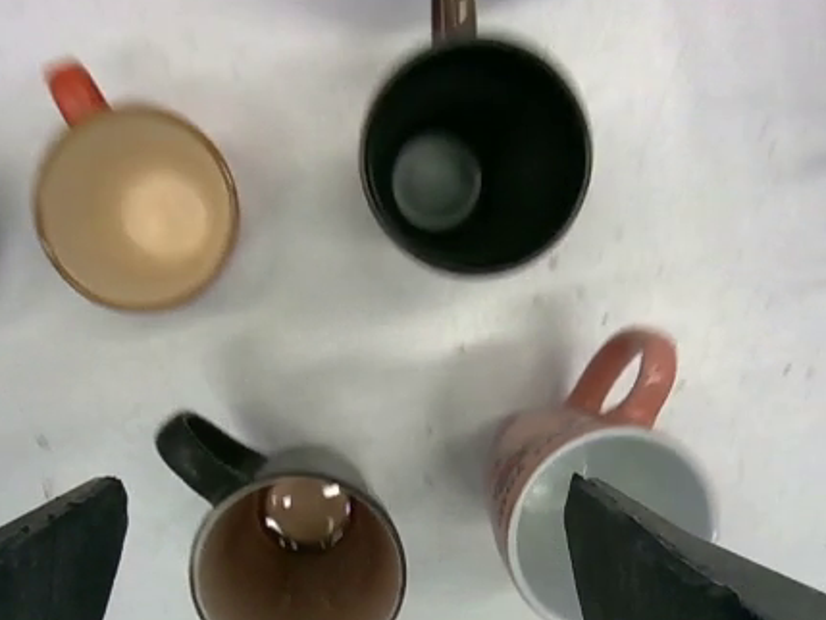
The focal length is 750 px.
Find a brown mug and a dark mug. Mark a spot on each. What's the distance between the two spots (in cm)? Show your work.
Brown mug: pixel (133, 189), depth ≈ 27.5 cm
Dark mug: pixel (476, 131), depth ≈ 26.7 cm
Offset in the image plane ≈ 12.6 cm
Depth offset = 27.5 − 26.7 = 0.8 cm
Distance = √(offset in the image plane² + depth offset²) = √(12.6² + 0.8²) = 12.6 cm
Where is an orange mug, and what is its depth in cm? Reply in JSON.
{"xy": [613, 445], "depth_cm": 23.1}
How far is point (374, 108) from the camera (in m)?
0.204
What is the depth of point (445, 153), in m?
0.287
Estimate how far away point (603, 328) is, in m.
0.308
